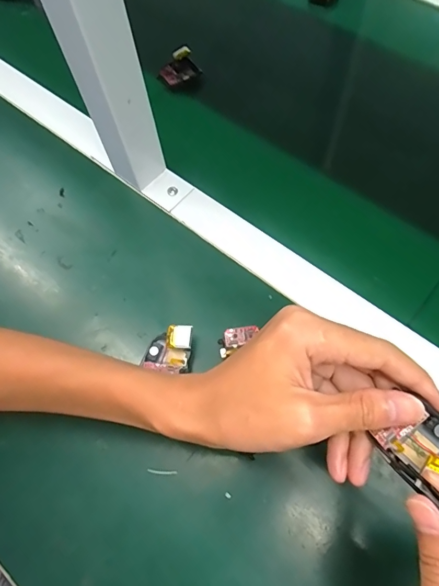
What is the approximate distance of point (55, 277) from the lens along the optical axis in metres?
0.386

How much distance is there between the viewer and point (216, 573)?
287mm

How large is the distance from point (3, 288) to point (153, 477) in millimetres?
224

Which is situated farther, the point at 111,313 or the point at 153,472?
the point at 111,313

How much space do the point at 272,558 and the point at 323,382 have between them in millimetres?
139

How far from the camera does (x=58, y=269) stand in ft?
1.275

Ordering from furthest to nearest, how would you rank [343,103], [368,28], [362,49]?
1. [343,103]
2. [362,49]
3. [368,28]

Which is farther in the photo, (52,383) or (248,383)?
(52,383)

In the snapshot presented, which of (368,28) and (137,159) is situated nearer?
(137,159)

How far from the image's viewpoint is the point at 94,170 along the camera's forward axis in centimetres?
43.1

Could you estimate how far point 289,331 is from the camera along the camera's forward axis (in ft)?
0.705

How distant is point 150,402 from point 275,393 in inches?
3.03

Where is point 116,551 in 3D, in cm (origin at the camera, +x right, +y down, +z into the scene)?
(-7.5, 18.9, 29.8)

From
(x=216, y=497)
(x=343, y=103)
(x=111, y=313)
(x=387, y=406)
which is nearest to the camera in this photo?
(x=387, y=406)

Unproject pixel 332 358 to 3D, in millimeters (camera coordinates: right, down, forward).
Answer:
(60, 35, 216)

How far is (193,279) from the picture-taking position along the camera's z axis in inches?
14.91

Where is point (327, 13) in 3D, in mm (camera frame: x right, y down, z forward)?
(148, -382, 555)

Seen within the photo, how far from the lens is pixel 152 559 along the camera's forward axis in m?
0.295

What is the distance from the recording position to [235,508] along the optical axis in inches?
11.86

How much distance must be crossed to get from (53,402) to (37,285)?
0.491 feet

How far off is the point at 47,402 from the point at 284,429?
0.546 ft

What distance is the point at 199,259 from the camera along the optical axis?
38.6cm

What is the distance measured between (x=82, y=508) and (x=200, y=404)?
158 mm
